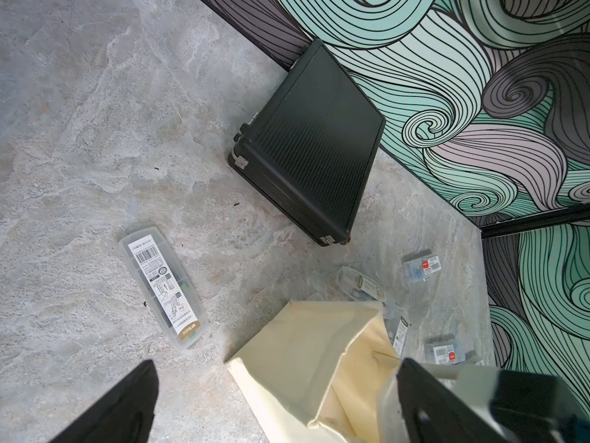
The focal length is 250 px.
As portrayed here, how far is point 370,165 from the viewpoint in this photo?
467 millimetres

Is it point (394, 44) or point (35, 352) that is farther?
point (394, 44)

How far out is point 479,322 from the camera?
2.321ft

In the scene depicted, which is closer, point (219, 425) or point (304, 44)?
point (219, 425)

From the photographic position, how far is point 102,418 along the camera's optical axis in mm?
61

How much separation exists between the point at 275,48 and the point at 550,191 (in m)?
0.805

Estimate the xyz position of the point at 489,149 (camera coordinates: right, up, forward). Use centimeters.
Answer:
(46.8, 16.3, 64.2)

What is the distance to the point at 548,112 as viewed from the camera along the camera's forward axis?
54.6cm

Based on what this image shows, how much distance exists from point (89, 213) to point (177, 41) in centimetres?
27.6

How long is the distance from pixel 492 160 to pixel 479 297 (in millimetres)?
356

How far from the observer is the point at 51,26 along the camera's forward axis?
27.8cm

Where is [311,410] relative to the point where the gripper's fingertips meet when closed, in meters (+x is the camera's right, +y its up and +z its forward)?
(0.019, -0.081, 0.092)

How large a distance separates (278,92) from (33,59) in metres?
0.291

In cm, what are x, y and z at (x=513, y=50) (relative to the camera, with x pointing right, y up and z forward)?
(37.4, 27.7, 46.3)

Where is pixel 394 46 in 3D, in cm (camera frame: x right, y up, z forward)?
(18.0, 30.1, 47.8)

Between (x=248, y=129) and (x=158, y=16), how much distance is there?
0.747 ft

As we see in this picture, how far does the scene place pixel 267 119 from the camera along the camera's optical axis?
349mm

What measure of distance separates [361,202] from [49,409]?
524 millimetres

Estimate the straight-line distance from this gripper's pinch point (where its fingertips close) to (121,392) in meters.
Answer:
0.052

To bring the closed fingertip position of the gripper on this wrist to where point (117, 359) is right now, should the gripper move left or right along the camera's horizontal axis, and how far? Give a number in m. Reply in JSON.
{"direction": "left", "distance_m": 0.174}

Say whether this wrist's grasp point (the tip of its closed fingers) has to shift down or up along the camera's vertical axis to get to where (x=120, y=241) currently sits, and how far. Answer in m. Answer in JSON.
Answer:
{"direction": "up", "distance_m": 0.031}

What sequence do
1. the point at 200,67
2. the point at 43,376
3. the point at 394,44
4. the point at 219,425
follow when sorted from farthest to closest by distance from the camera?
the point at 394,44 → the point at 200,67 → the point at 219,425 → the point at 43,376

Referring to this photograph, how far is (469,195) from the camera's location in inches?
31.07

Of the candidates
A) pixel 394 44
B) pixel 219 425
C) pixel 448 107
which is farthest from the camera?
pixel 448 107

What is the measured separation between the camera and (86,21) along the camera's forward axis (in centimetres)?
30.2

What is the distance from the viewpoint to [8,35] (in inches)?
9.89

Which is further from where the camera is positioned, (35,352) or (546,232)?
(546,232)
